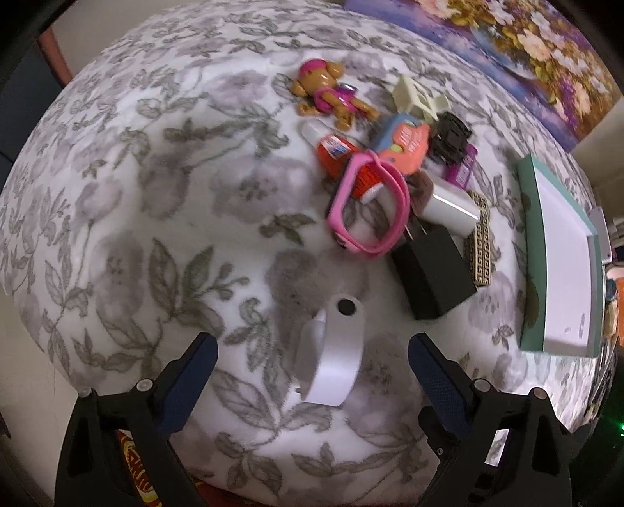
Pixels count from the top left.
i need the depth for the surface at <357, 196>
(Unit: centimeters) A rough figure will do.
15 cm
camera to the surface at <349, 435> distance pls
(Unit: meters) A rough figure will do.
0.13 m
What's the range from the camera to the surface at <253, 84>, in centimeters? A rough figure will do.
18 cm
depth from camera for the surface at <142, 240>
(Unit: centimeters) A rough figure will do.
14 cm
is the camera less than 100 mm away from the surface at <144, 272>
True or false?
False
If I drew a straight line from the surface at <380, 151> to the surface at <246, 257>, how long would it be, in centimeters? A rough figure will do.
12 cm
